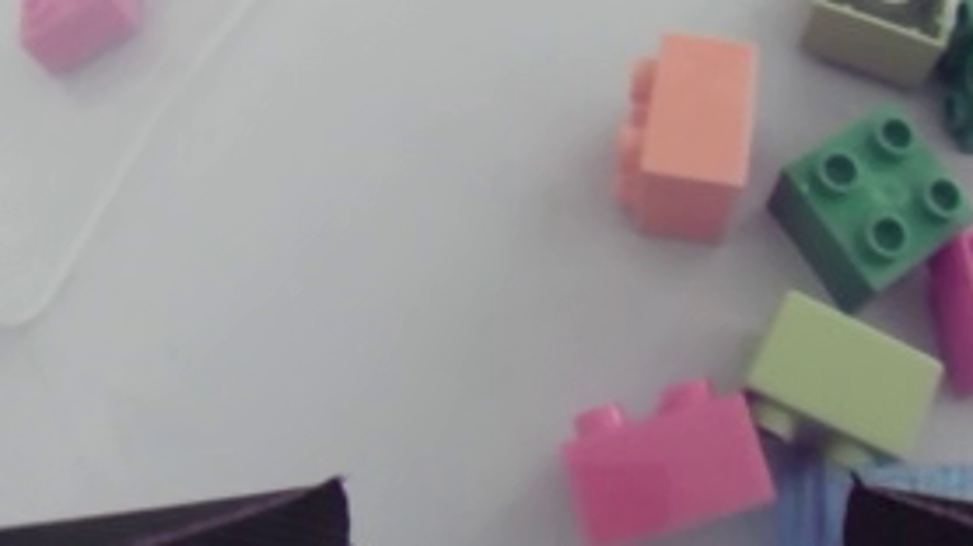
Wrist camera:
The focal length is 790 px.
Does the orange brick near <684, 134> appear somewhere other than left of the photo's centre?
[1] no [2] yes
[2]

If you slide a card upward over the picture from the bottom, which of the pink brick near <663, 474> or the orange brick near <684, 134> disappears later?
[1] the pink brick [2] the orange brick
[2]

